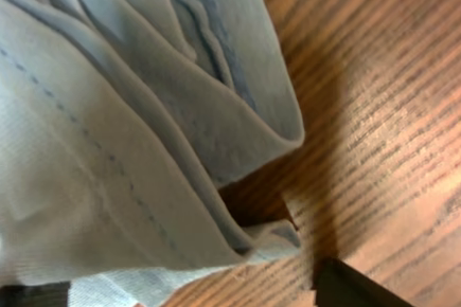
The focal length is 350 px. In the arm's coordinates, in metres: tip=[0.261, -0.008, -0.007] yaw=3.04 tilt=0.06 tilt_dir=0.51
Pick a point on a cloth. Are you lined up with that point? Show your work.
Cloth: at (113, 84)
Spot straight below the gripper: (191, 277)
Gap right in the picture ≈ -0.016 m
Gap up in the picture ≈ 0.055 m
Picture right, in the arm's axes = (cos(yaw), sin(yaw)) = (cos(3.04), sin(3.04)) = (-0.995, 0.101)
Picture up, in the arm's axes = (-sin(yaw), cos(yaw)) = (-0.101, -0.995)
Move = gap right × picture right + gap up × picture up = -0.016 × (-0.995, 0.101) + 0.055 × (-0.101, -0.995) = (0.010, -0.056) m
Target = tip + move = (0.261, -0.008) + (0.010, -0.056) = (0.271, -0.064) m
Distance to move = √(0.010² + (-0.056)²) = 0.057 m
Lined up (within 0.02 m)? 0.057 ≥ 0.02, so no
